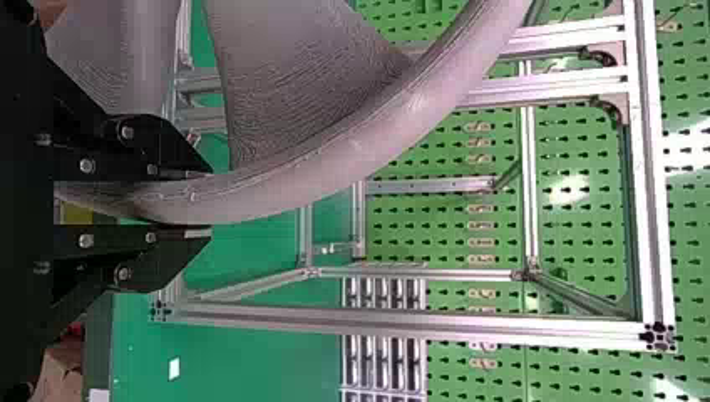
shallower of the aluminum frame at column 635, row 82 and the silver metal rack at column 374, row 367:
The aluminum frame.
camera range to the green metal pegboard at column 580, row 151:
103.7 cm.
